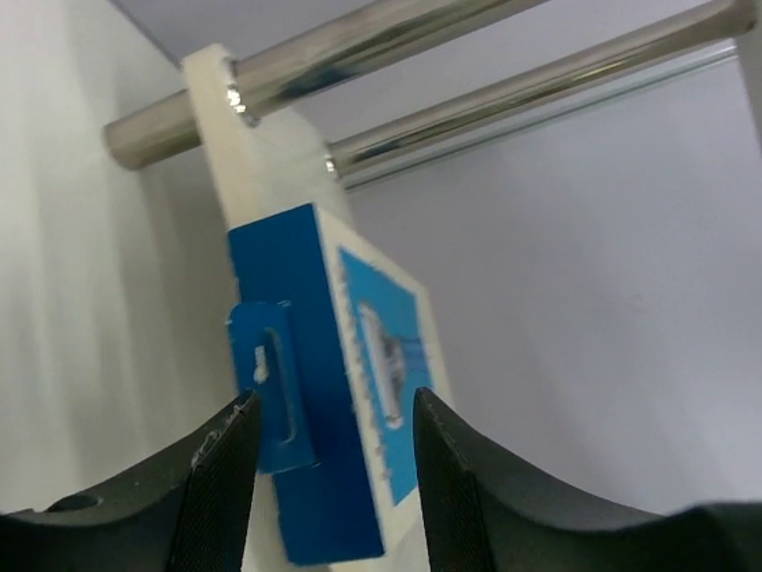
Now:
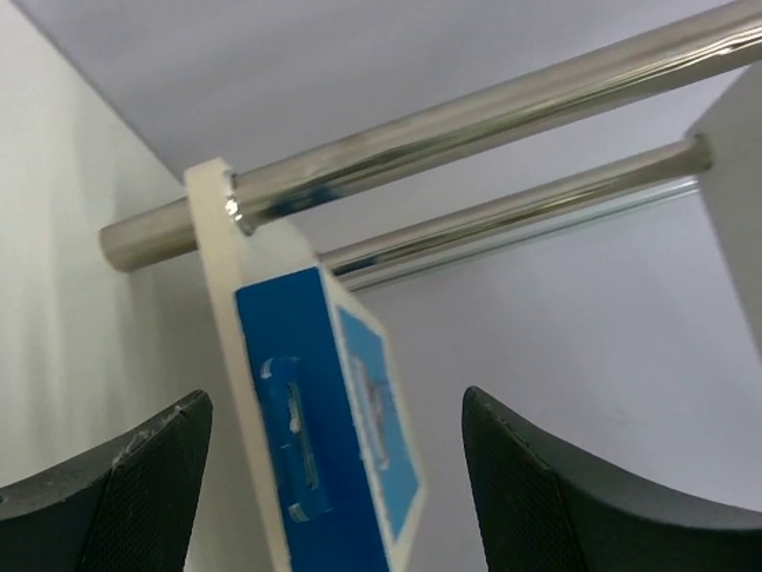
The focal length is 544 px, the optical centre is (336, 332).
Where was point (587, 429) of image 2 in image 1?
[602, 314]
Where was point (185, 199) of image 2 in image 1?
[185, 91]
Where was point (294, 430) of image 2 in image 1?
moved
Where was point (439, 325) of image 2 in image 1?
[456, 214]
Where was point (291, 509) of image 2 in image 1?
moved
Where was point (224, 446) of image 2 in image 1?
hidden
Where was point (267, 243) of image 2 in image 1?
[273, 136]
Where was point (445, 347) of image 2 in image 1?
[461, 237]
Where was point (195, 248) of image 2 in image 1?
[199, 142]
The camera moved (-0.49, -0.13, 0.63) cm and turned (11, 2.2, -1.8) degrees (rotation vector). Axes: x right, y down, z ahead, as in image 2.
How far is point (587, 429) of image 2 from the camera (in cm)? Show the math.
In image 1: (602, 314)
Lens distortion: small
With the camera's turn undone = (602, 314) rotated by (-11, -2.2, 1.8) degrees = (579, 427)
Disparity in x = 579 - 587 = -8 px, too small to triangulate
Depth ~ 50.4 cm
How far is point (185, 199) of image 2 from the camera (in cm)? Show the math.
In image 1: (185, 91)
Lens distortion: small
With the camera's turn undone = (185, 91) rotated by (-11, -2.2, 1.8) degrees = (178, 201)
Disparity in x = 178 - 185 = -7 px, too small to triangulate
Depth ~ 24.3 cm
